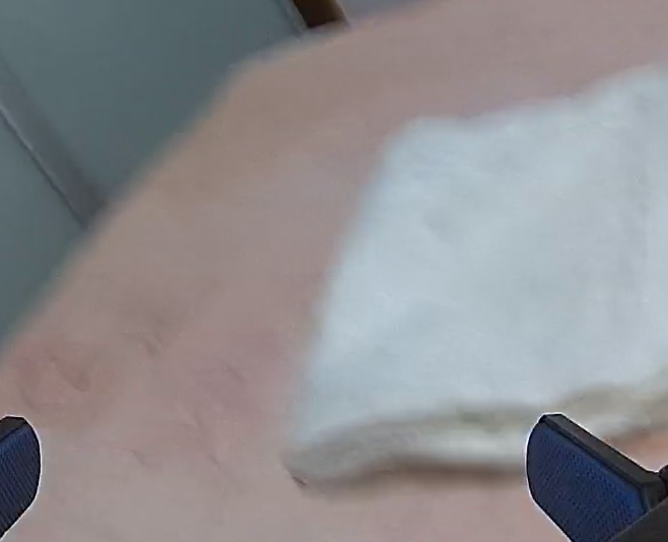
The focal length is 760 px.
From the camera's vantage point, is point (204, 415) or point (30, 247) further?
point (30, 247)

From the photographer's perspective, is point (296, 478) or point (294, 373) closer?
point (296, 478)

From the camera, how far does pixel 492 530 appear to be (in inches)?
10.92

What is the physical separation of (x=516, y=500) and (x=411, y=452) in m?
0.046

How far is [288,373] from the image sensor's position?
414 millimetres

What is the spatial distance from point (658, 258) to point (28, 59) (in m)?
1.008

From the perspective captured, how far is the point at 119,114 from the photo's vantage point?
3.932ft

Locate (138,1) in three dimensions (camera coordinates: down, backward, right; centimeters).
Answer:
(-48.2, -126.5, -34.6)

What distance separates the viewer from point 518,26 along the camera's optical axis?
0.615m

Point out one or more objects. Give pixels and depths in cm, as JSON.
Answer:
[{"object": "folded pants", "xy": [609, 239], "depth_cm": 33.4}]

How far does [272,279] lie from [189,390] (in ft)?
0.315

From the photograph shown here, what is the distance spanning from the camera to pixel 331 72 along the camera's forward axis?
744 millimetres

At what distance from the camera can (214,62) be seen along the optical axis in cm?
141.5

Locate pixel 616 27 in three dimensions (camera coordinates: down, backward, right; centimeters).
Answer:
(-18.6, -53.7, 22.1)

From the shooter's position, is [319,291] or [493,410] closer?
[493,410]

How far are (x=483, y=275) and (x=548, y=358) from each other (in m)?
0.079

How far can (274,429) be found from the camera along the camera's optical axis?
15.16 inches

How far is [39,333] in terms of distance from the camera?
1.930 ft
